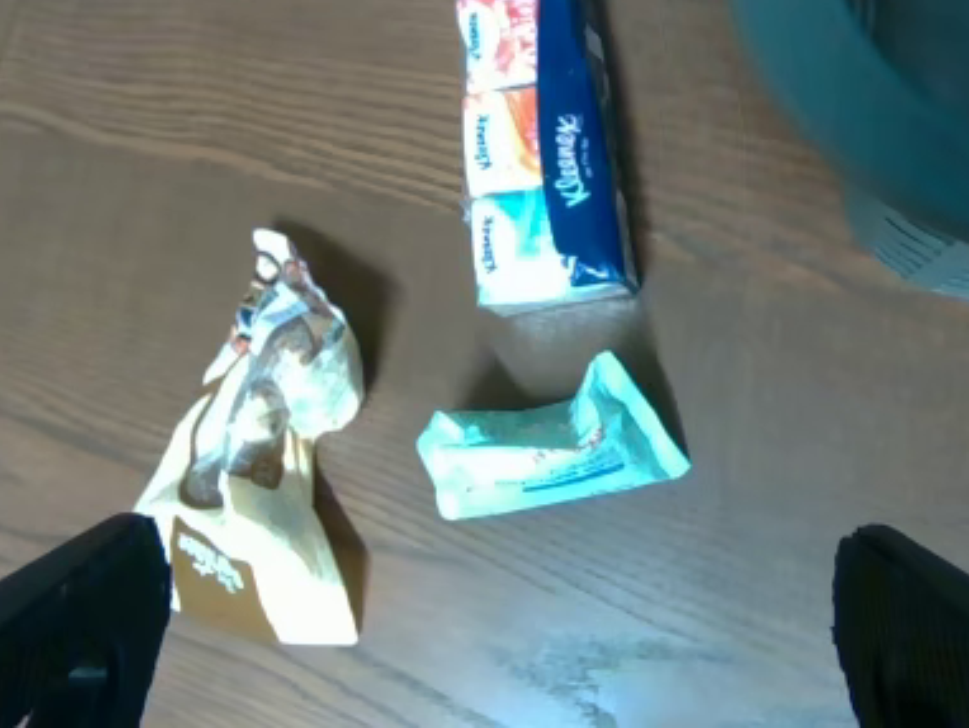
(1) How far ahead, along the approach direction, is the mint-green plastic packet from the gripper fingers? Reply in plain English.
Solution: Estimated 9.3 inches.
